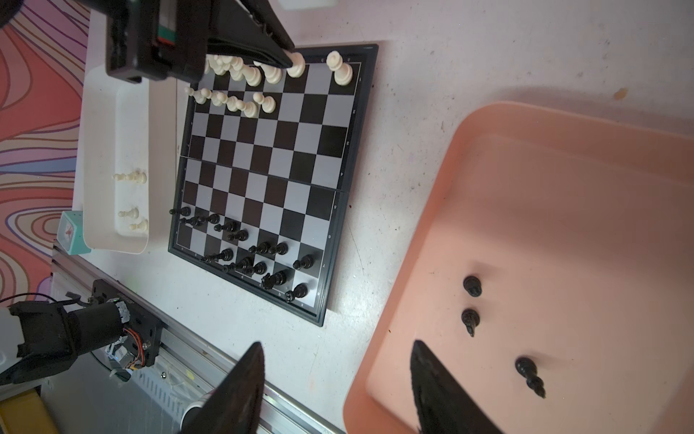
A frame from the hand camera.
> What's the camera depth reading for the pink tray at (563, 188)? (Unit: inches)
About 6.9 inches
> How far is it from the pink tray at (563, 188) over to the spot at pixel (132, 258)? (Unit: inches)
About 22.4 inches
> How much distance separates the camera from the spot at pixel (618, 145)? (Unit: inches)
About 5.9 inches
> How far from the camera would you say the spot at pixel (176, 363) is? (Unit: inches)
About 14.2 inches
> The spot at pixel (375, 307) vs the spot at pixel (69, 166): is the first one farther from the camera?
No
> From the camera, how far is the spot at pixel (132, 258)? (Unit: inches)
About 16.3 inches
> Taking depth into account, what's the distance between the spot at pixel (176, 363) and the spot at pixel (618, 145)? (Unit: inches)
About 20.6 inches
